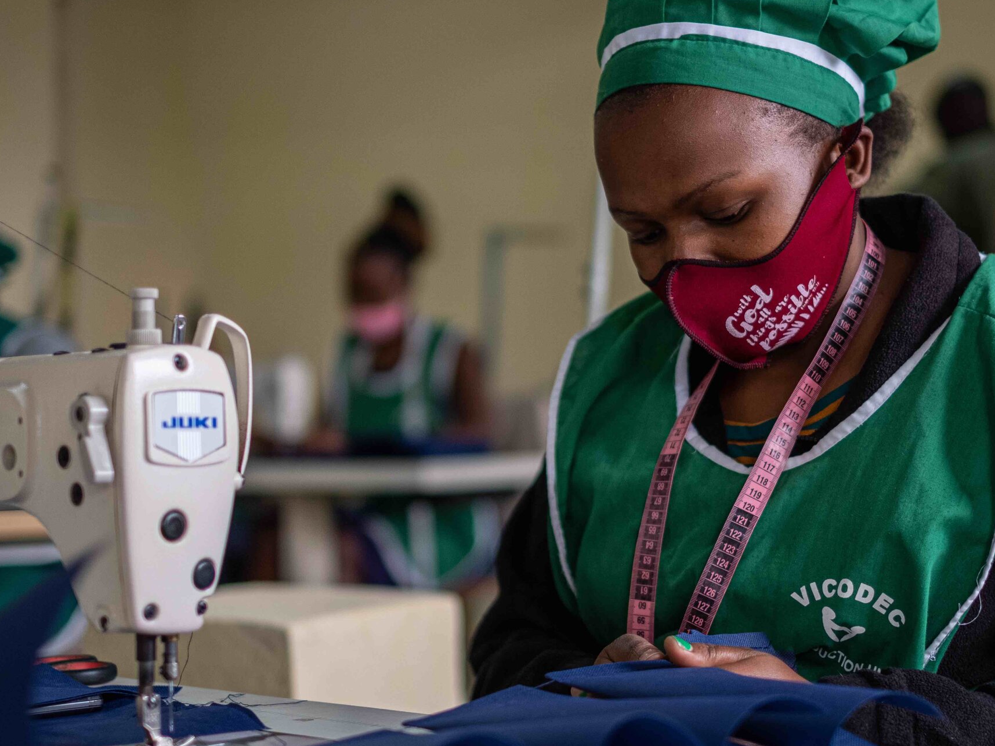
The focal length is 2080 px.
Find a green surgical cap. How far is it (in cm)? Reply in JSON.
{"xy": [771, 8], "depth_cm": 140.3}
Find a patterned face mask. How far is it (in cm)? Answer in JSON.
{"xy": [769, 279], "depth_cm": 143.0}
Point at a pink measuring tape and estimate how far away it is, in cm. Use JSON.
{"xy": [757, 477], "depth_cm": 142.6}
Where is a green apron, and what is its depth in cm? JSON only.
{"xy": [834, 500], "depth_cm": 139.2}
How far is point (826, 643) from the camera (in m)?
1.372
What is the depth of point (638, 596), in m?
1.466
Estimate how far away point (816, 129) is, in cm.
144.0
